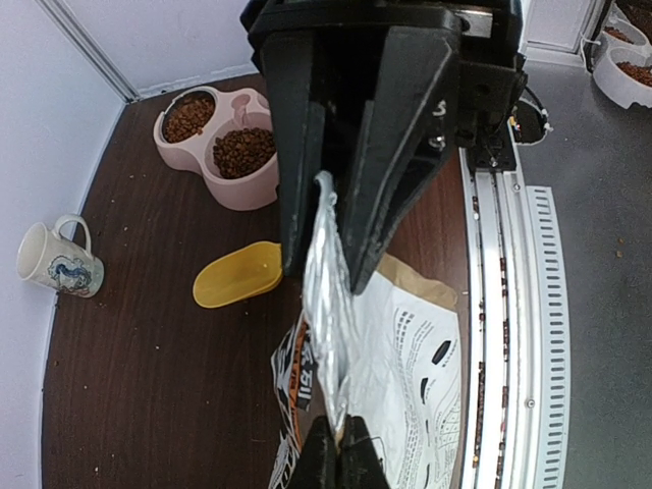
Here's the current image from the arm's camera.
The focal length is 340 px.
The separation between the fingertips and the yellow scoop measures 34.0 centimetres.
